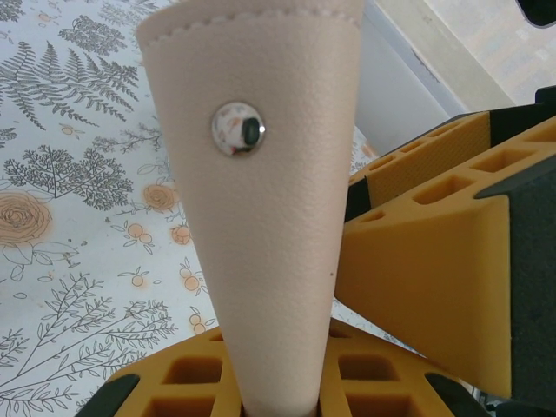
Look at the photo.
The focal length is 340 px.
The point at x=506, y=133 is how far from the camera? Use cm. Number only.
11

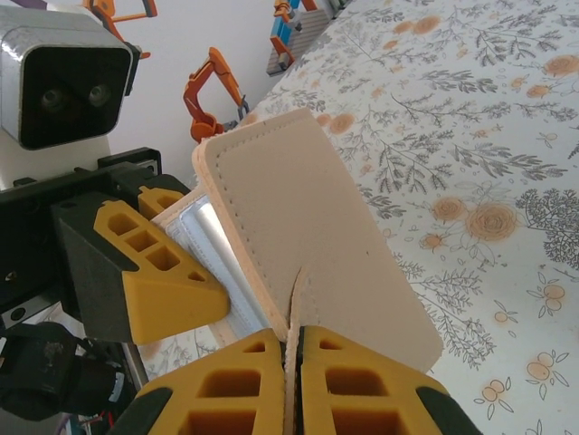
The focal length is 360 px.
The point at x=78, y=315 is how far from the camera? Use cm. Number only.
16

